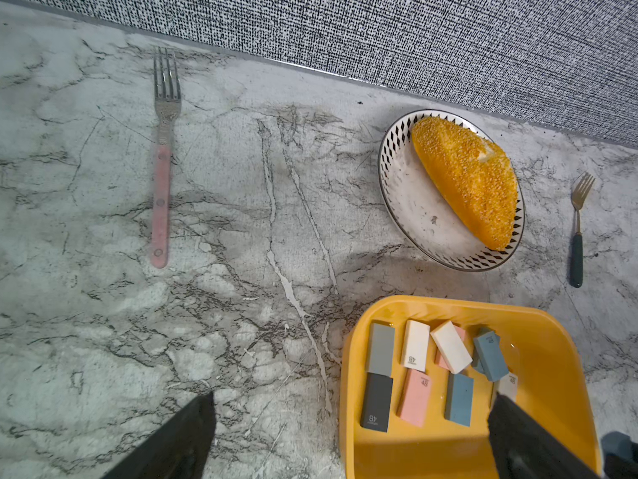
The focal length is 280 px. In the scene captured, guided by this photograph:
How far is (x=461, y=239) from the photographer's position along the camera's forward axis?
0.330 metres

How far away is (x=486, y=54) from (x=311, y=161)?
0.972 feet

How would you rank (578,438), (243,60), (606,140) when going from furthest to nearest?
(606,140) → (243,60) → (578,438)

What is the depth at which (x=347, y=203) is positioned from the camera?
12.68 inches

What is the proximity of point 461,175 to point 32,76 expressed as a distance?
0.422m

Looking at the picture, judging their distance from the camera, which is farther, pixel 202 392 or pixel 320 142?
pixel 320 142

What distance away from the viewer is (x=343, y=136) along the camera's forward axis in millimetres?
351

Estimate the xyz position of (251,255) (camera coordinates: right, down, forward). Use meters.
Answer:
(-0.064, 0.015, 0.281)

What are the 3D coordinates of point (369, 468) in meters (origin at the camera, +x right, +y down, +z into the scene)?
(0.044, 0.188, 0.237)

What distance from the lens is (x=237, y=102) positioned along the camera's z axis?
334 mm

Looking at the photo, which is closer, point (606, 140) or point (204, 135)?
point (204, 135)

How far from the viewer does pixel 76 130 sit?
28.6cm

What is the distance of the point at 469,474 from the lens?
25.1 centimetres

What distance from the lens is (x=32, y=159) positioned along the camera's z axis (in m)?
0.270

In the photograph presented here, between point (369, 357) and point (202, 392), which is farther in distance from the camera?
point (369, 357)

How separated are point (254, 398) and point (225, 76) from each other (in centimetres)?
32.2

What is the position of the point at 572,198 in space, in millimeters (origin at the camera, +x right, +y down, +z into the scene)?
(403, -61, 413)

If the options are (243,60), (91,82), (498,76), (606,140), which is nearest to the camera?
(91,82)

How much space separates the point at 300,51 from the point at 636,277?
1.943 feet

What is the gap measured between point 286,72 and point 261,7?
0.216 ft

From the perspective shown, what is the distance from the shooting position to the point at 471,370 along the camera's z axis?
0.287 meters

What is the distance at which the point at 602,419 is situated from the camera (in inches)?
12.02

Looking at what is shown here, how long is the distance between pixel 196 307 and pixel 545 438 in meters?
0.253
